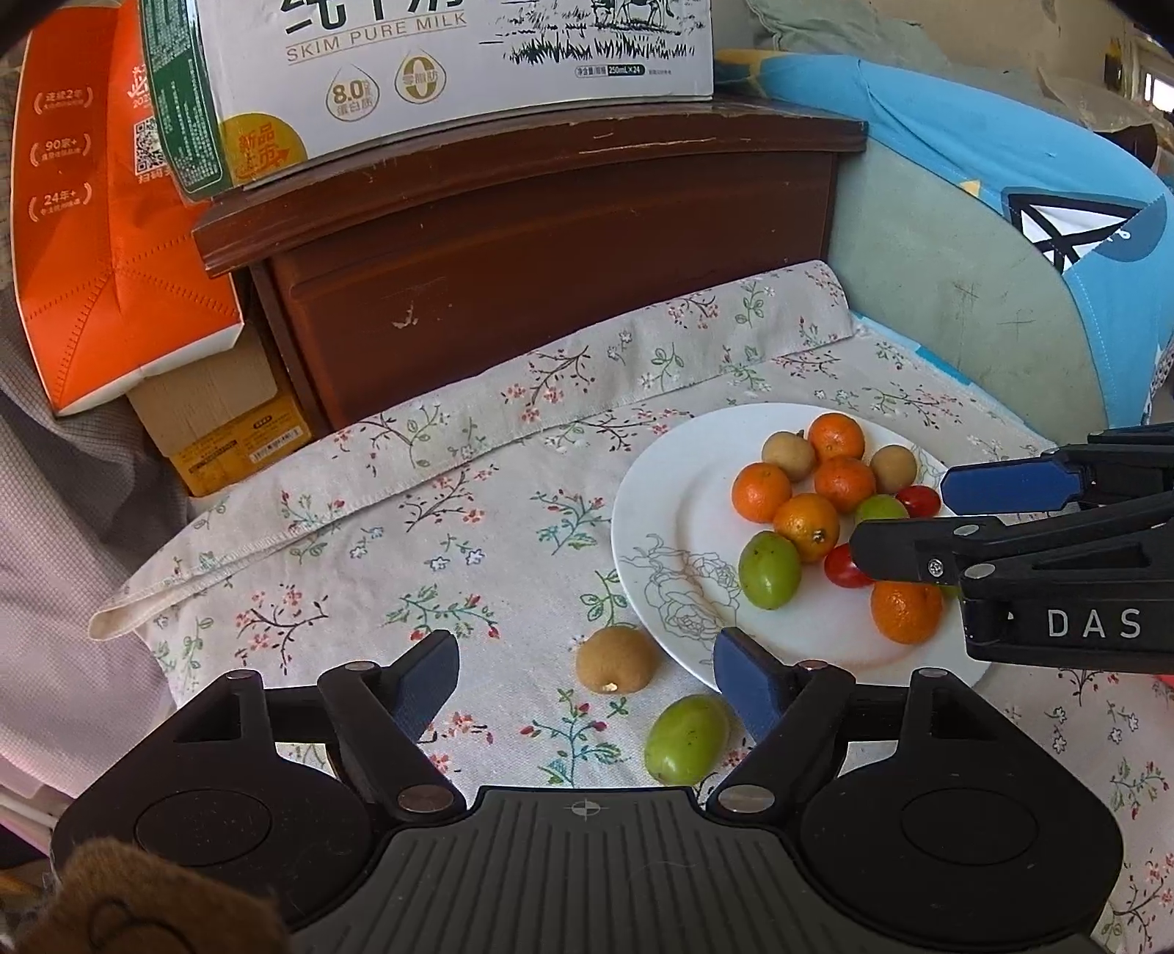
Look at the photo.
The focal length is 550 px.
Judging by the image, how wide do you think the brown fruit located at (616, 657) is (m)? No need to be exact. 0.03 metres
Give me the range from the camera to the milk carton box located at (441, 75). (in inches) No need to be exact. 9 inches
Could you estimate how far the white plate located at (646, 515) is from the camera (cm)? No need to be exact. 26 centimetres
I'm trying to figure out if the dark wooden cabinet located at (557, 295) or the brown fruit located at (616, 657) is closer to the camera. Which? the brown fruit
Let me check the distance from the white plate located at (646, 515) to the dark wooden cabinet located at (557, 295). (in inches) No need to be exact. 6 inches
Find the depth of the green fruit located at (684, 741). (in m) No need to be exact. 0.17 metres
